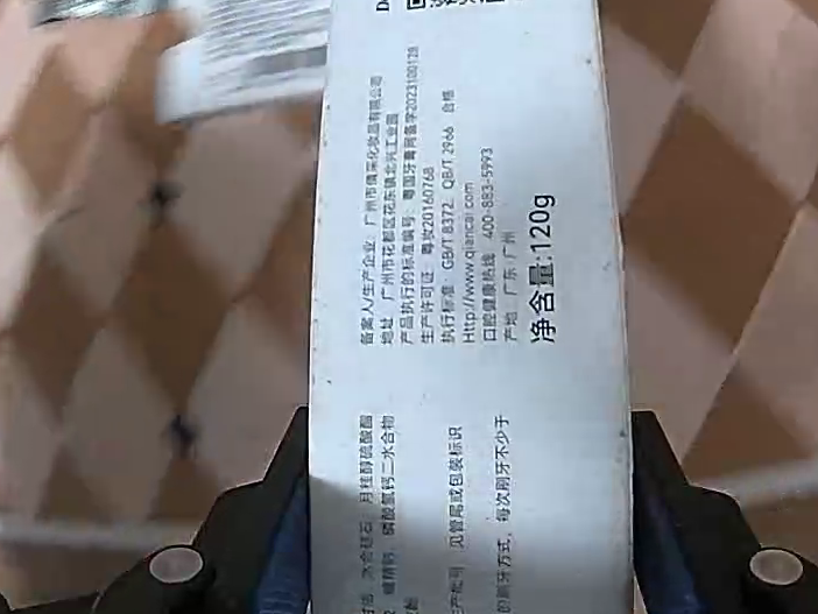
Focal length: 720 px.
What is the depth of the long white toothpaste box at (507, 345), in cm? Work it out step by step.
Actual span ~ 4.8 cm
Edges: (309, 348), (627, 344)
Span in the image = sqrt((627 - 309)**2 + (348 - 344)**2) = 318 px
Distance from the camera = focal length * actual span / span in the image = 720 * 4.8 / 318 = 10.9 cm
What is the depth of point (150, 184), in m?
0.237
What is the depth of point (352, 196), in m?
0.115
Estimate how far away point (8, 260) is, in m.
0.247
